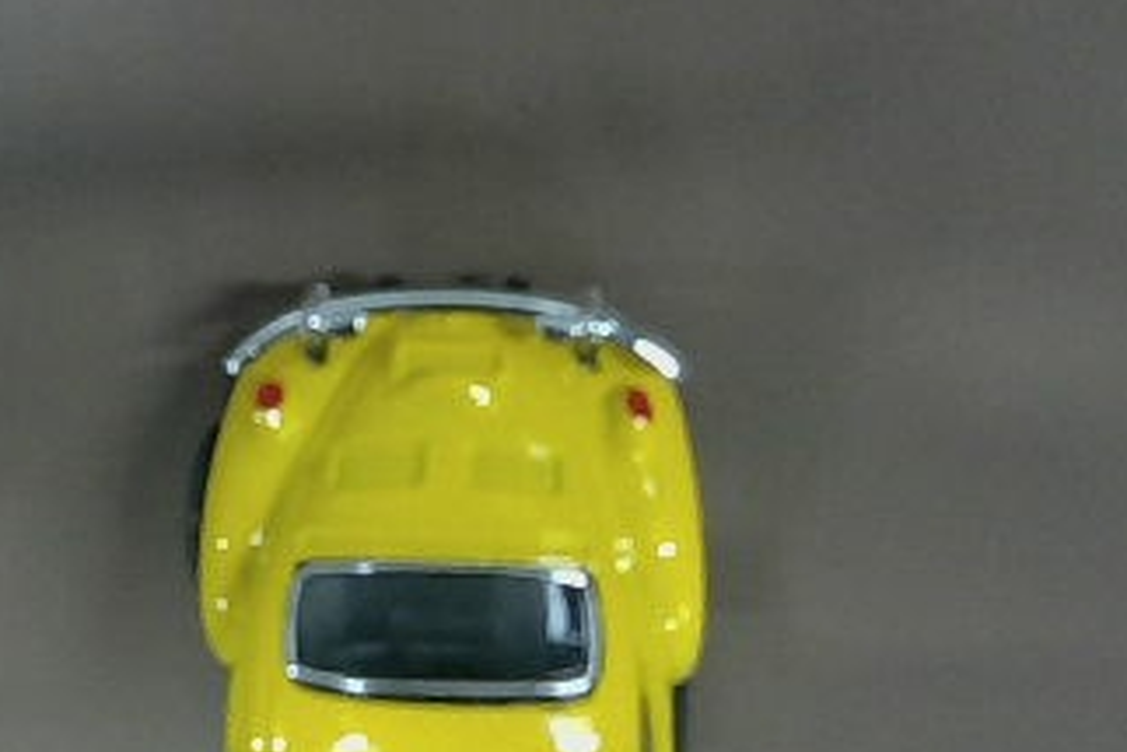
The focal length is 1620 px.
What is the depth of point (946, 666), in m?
0.166
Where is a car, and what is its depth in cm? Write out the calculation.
Pixel: (446, 547)
Edges: (230, 725), (675, 720)
Size in pixels = sqrt((675 - 230)^2 + (725 - 720)^2) = 445 px
Real size: about 4.0 cm
Distance = focal length * real size / size in pixels = 1620 * 4.0 / 445 = 14.6 cm
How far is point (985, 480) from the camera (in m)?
0.158
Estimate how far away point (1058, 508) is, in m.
0.158
